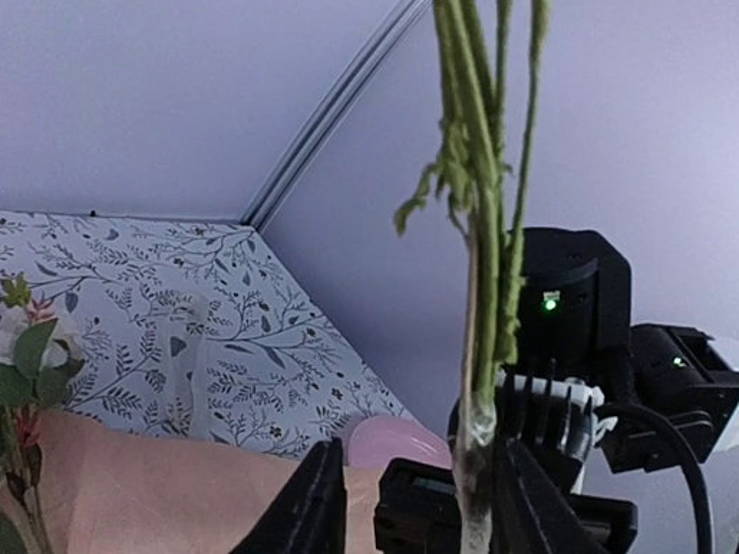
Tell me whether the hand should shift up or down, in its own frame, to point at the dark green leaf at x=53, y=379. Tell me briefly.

Go down.

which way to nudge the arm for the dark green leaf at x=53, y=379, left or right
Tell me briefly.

Left!

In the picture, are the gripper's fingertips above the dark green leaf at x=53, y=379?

No.

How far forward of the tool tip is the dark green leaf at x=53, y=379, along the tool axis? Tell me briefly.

Still 13.4 cm.

